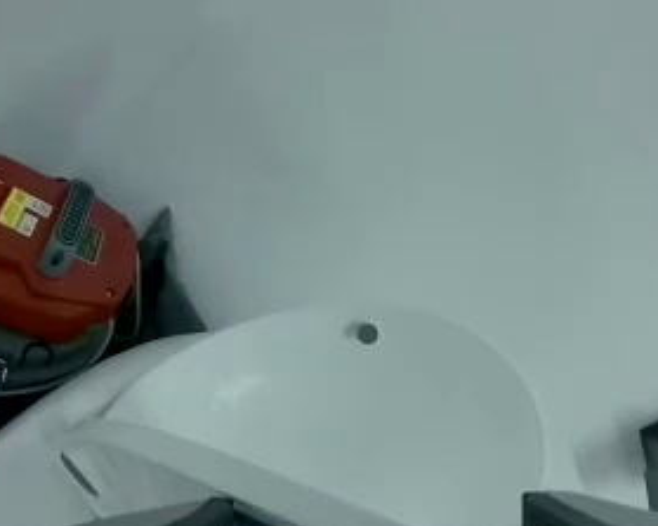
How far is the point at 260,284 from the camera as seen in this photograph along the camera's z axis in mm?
649

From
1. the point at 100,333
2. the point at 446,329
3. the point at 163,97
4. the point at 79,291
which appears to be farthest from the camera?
the point at 163,97

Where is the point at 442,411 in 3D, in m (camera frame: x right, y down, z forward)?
(0.090, 0.119, 0.260)

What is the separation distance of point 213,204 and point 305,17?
0.35 m

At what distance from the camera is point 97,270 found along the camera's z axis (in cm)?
43.7

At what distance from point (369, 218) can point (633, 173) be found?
0.43m

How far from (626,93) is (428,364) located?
0.54 meters

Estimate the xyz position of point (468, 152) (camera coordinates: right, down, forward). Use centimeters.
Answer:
(20.6, -17.4, 51.5)

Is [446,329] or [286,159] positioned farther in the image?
[286,159]

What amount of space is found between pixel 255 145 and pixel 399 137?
240mm

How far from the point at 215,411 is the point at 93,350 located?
12.05 inches

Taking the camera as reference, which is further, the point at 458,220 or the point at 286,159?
the point at 286,159

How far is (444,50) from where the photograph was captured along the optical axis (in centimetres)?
50.0

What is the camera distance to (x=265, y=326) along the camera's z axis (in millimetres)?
258

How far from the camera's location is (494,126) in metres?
0.50

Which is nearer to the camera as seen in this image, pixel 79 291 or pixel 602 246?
pixel 79 291

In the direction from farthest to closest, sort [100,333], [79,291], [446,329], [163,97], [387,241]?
[163,97] → [387,241] → [100,333] → [79,291] → [446,329]

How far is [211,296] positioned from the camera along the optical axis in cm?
68.4

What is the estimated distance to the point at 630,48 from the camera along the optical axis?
1.342 ft

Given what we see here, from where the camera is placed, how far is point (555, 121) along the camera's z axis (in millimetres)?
468

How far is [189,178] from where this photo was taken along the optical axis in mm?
658

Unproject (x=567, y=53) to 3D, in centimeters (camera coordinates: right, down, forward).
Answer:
(34.3, -33.7, 44.4)

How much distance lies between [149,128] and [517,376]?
2.415 ft
